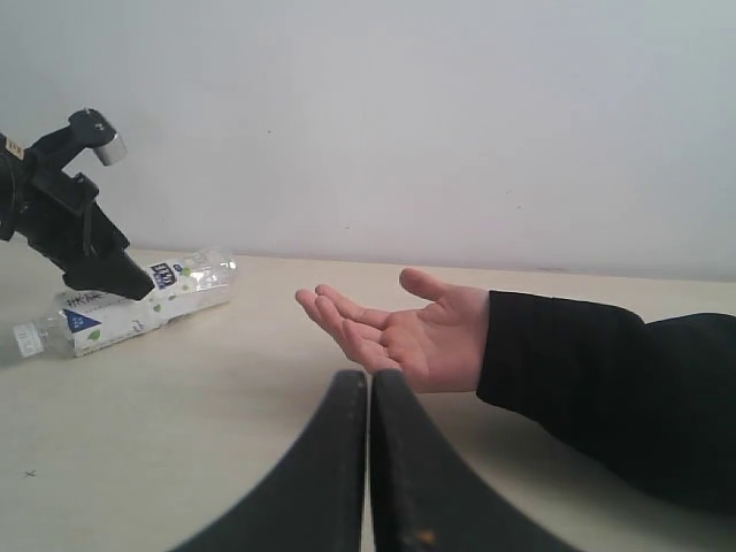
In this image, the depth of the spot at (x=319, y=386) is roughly 50.8 cm.
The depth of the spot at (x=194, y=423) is 46.5 cm.
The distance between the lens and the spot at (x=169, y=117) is 68.5 cm.
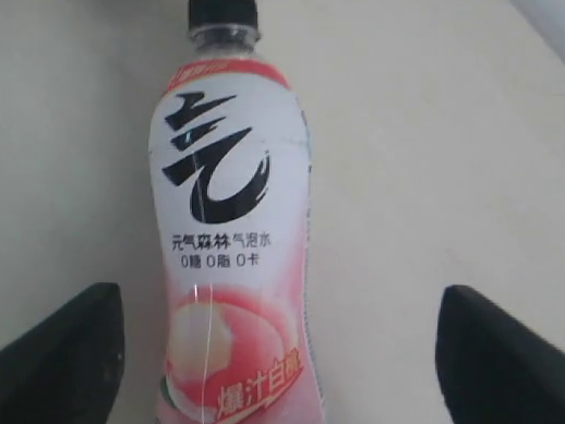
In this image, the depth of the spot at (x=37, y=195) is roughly 23.5 cm.
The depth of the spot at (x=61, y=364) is 9.0 cm.
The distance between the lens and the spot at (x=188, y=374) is 19.6 cm.
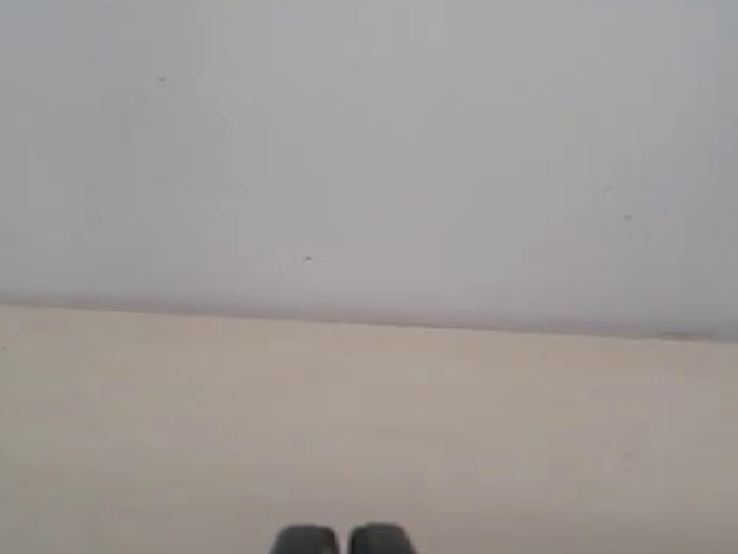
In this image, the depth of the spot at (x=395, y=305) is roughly 73.7 cm.
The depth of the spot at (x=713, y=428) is 61.1 cm.
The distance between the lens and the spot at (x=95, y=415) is 61.7 cm.
